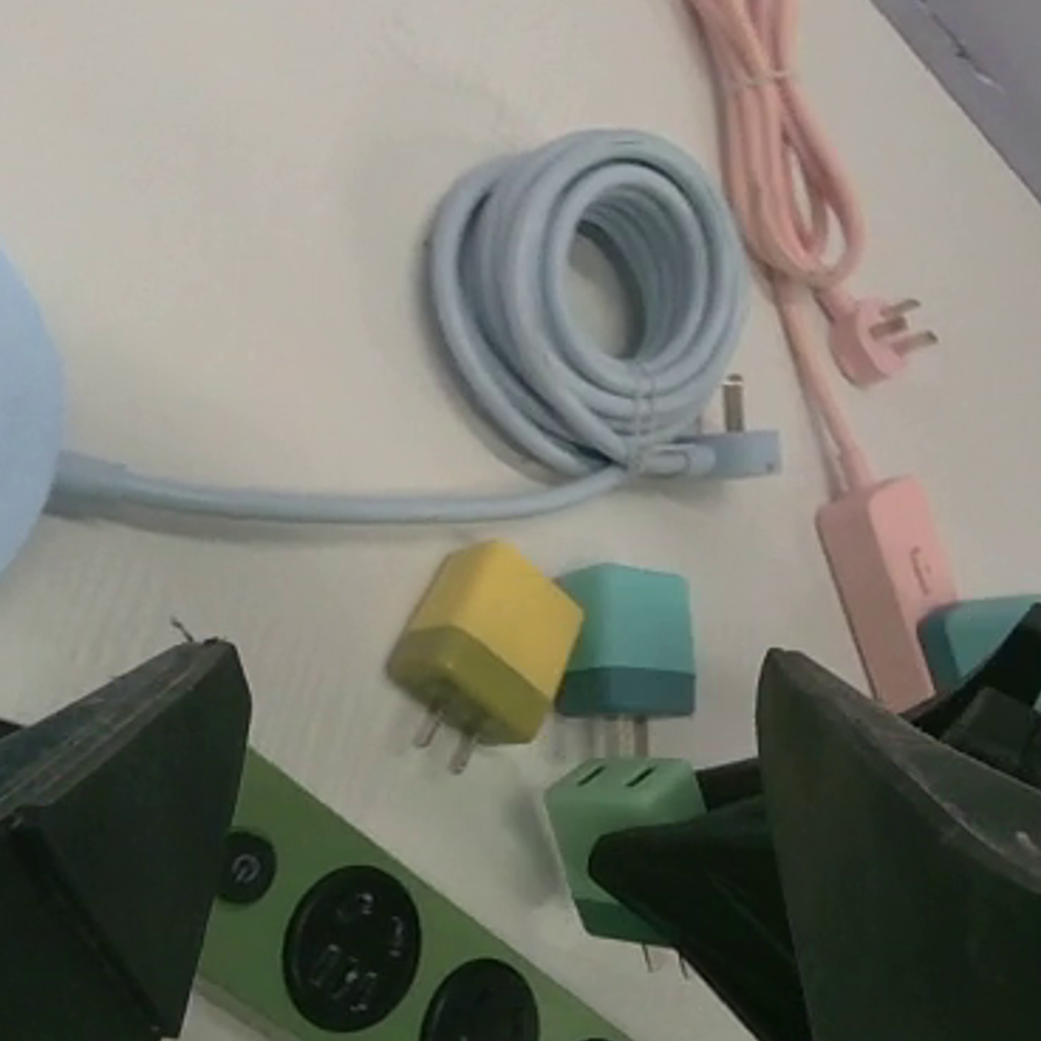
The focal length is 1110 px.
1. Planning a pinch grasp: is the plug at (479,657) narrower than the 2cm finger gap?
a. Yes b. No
b
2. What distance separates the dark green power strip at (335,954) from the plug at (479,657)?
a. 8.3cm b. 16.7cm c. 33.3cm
a
